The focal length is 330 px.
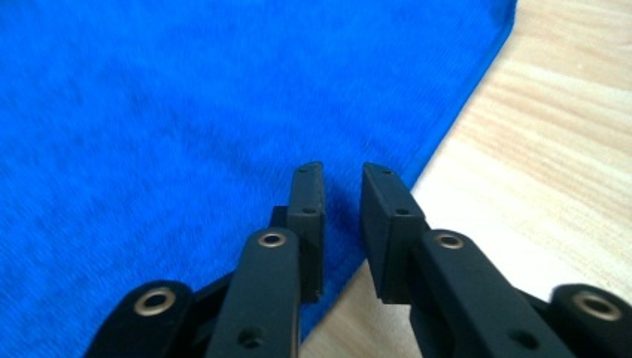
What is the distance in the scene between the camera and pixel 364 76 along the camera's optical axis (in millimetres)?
159

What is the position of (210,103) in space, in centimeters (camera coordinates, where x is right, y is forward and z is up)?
(-5.0, 15.6, 3.6)

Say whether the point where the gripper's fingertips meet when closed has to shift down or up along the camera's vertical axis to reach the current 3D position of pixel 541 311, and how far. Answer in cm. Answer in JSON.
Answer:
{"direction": "down", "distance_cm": 1.8}

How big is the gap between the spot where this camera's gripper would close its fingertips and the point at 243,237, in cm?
3.8

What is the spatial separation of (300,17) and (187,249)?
13.8cm

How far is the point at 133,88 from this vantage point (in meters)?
0.165

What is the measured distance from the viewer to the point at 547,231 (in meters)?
0.121

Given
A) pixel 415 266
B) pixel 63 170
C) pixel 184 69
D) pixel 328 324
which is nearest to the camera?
pixel 415 266

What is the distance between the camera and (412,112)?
14.8 cm

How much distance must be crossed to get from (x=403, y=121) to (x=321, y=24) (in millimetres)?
78

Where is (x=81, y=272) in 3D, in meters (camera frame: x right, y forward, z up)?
(-0.091, 0.124, -0.036)

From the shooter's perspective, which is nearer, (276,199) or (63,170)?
(276,199)

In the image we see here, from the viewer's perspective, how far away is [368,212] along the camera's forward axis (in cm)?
9.1

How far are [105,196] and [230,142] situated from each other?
5.8cm

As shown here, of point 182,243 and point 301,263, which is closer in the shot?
point 301,263

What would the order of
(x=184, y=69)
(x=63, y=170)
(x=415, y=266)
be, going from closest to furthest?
(x=415, y=266)
(x=63, y=170)
(x=184, y=69)

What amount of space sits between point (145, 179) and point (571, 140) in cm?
18.5

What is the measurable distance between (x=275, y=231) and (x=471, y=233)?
0.282 feet

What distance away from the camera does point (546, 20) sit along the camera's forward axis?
173mm

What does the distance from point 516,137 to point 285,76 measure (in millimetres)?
110

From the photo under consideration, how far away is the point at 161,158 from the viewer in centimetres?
14.6

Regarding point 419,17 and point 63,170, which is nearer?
point 63,170

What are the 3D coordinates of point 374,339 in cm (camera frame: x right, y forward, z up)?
(2.0, 10.9, -5.4)

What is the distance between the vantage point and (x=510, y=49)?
165mm

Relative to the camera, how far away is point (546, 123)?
14.2 centimetres

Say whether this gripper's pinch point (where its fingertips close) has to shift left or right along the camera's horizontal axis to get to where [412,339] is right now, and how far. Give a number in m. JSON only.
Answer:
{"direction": "right", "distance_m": 0.024}

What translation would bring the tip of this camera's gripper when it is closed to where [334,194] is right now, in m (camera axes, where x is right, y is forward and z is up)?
(-0.002, 0.008, 0.001)
